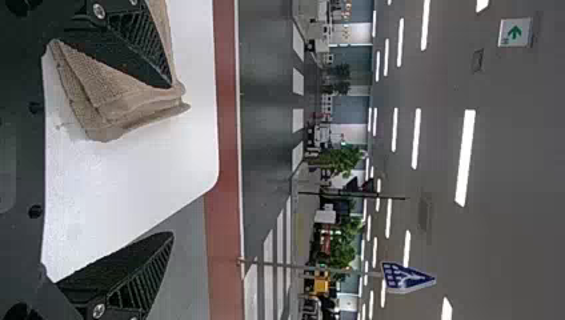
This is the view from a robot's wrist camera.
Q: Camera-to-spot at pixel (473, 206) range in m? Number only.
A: 3.49
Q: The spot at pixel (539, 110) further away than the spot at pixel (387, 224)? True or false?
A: False.
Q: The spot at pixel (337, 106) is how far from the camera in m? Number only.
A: 15.94
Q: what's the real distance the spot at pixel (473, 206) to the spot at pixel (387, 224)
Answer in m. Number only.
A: 5.88
